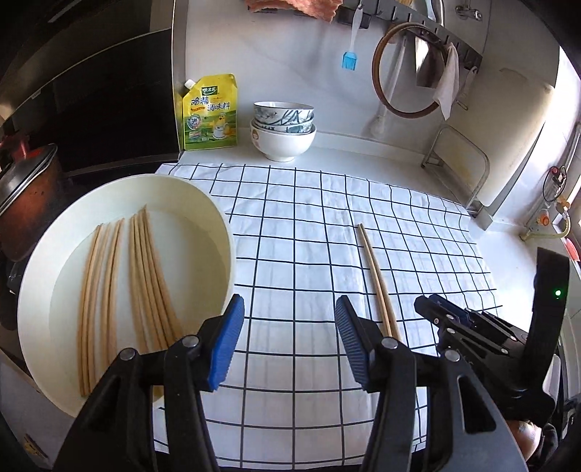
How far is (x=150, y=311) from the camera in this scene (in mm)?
185

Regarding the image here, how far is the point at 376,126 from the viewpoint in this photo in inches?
18.75

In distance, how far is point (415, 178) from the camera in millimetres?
505

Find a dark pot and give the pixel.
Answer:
(25, 196)

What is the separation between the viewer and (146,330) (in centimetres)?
17.3

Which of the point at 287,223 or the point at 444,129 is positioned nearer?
the point at 287,223

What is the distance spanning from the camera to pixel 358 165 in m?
0.489

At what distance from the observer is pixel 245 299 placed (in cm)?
24.1

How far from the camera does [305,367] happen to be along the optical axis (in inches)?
7.80

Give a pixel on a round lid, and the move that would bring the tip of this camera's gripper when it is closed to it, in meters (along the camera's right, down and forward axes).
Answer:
[410,73], offset (0.290, -0.446, 0.228)

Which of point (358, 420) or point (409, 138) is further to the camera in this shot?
point (409, 138)

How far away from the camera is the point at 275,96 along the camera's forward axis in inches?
16.52

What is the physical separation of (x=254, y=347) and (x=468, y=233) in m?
0.496

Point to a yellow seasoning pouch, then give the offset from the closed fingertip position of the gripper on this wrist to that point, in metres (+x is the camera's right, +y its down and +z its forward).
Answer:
[210,112], offset (-0.176, -0.325, 0.279)

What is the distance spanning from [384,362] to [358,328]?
21mm

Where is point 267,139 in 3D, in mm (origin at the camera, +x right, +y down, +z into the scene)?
(-42, -191, 377)

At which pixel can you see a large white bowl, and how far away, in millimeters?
[221,217], 206 millimeters

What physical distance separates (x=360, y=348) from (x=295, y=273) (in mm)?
195

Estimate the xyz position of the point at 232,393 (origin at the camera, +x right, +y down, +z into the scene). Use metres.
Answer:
(-0.055, 0.141, 0.171)

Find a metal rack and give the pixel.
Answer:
(486, 165)

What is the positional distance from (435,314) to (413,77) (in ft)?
1.764

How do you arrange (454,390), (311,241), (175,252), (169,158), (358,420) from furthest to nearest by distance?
(169,158) > (311,241) > (175,252) > (358,420) > (454,390)

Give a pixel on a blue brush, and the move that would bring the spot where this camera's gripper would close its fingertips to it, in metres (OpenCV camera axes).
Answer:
[350,58], offset (0.117, -0.394, 0.178)
